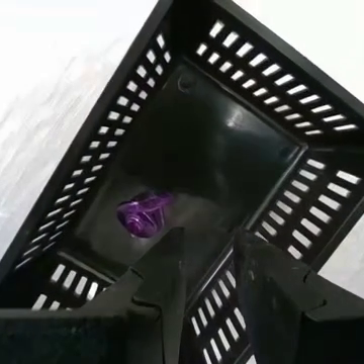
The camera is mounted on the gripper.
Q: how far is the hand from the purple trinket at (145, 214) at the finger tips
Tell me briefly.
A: Estimated at 2.9 inches.
